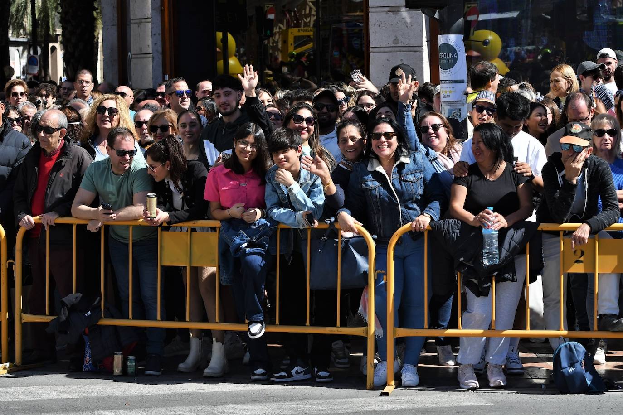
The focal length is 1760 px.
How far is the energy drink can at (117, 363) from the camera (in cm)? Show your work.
Edge pixels: (118, 352), (118, 375)
True span: about 18.9 cm
Apparent span = 375 - 352 = 23 px
Distance = focal length * true span / apparent span = 1760 * 18.9 / 23 = 1446.3 cm
